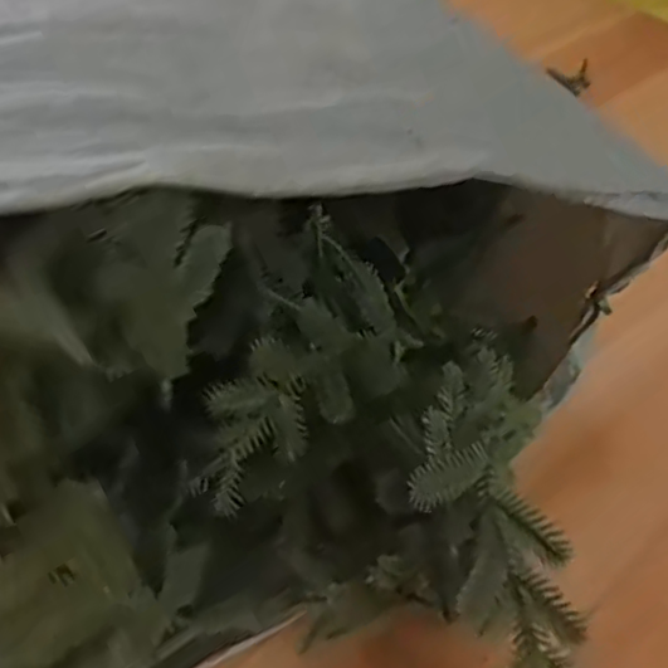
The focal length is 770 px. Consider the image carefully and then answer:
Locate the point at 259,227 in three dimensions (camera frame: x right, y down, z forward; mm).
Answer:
(-30, -46, 326)

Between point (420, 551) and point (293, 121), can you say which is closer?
point (293, 121)

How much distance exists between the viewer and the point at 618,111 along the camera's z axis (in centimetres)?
62.4

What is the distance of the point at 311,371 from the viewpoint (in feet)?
1.024

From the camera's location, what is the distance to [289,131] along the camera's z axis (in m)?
0.267

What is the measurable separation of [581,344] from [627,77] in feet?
1.108

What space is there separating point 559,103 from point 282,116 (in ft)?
0.477

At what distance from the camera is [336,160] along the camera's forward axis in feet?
0.861

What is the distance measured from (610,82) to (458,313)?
12.79 inches

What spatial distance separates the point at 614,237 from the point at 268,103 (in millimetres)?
199

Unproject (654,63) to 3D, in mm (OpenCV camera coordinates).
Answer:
(263, -221, 589)

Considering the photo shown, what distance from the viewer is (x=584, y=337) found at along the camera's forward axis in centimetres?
38.0

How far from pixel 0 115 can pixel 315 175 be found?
0.094m

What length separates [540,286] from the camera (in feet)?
1.372

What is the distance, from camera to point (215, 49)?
283 millimetres

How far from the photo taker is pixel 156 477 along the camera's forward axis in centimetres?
33.4

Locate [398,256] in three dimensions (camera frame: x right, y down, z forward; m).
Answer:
(0.034, -0.041, 0.393)

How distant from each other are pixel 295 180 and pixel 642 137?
474 mm

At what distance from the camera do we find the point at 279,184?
0.245m
